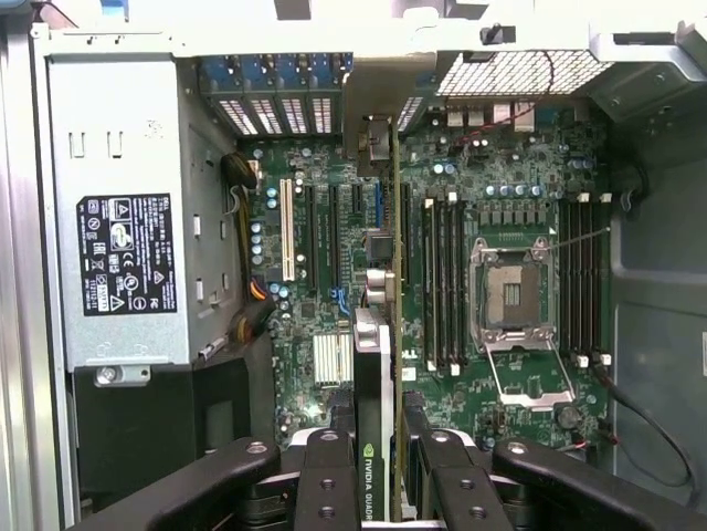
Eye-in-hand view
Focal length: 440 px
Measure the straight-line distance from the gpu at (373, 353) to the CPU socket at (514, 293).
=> 29.3 centimetres
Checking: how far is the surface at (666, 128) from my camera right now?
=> 32.2 centimetres
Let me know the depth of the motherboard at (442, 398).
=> 39.3 centimetres
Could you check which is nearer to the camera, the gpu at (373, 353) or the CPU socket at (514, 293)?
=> the gpu
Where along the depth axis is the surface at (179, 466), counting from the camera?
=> 23.9 centimetres
